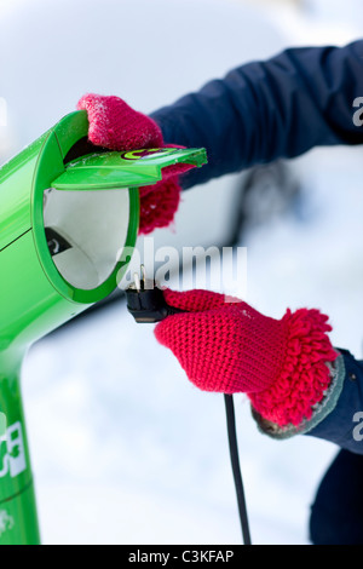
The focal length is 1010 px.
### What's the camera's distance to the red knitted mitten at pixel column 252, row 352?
approx. 3.9 feet

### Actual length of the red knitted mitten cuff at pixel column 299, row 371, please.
approx. 0.5 feet

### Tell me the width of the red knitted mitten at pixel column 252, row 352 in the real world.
approx. 0.3 feet

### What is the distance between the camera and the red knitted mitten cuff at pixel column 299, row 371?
approx. 4.0 feet

